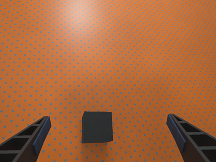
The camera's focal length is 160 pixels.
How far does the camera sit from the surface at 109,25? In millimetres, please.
289
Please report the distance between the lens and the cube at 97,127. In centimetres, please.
17.6
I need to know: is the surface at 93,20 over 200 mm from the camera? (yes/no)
Yes.
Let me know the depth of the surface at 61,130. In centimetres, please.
19.6
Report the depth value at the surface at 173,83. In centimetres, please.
26.7
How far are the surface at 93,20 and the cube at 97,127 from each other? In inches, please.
7.8
